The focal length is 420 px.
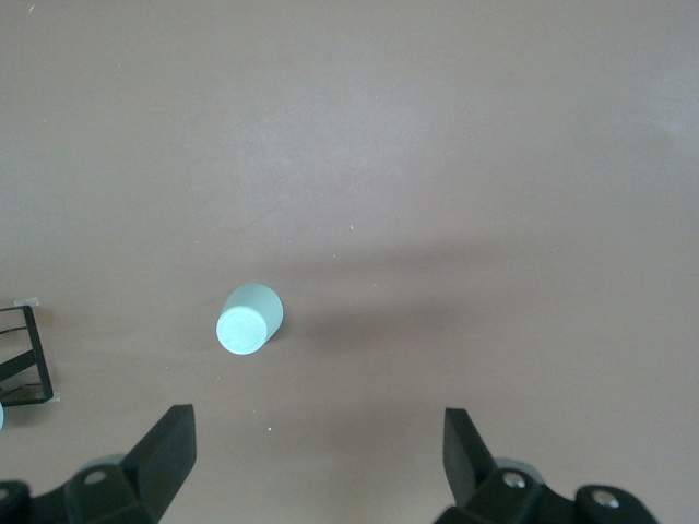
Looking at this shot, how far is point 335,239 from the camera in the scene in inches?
21.28

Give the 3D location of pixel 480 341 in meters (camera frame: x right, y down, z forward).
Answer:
(0.171, 0.104, 0.566)

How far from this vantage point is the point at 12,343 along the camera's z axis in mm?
551

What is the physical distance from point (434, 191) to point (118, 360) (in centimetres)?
47.1

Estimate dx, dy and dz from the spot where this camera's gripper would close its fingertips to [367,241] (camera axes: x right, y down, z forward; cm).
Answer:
(3.0, -8.8, 37.8)

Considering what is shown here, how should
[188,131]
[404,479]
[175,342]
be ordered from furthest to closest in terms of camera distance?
[404,479]
[175,342]
[188,131]

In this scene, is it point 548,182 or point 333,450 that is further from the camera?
point 333,450

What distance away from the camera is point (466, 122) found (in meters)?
0.521

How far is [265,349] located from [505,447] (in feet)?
1.188

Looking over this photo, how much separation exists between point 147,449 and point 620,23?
2.114 feet

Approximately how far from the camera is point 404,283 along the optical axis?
55.2cm

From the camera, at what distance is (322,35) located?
0.501 m

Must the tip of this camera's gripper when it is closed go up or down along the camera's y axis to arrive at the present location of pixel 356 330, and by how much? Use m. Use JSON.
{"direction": "down", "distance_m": 0.028}

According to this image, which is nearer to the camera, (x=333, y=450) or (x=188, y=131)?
(x=188, y=131)

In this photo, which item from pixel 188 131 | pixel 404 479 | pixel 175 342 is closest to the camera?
pixel 188 131

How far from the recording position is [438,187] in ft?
1.747

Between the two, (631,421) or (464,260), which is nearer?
(464,260)

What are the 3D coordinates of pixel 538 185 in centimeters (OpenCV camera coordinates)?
(23.7, -10.0, 53.5)

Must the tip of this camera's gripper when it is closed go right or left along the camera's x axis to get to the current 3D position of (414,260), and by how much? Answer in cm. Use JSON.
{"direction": "right", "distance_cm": 9.1}

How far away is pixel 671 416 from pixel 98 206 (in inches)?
32.40

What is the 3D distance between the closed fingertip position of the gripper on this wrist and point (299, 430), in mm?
456

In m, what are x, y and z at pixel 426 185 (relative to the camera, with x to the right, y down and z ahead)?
(0.093, -0.099, 0.532)

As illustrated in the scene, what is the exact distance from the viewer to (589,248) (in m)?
0.549

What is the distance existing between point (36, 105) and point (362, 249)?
43.2 cm

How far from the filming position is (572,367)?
1.888 ft

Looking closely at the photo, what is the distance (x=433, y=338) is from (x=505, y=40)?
0.382 metres

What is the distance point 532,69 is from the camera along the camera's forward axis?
1.682 ft
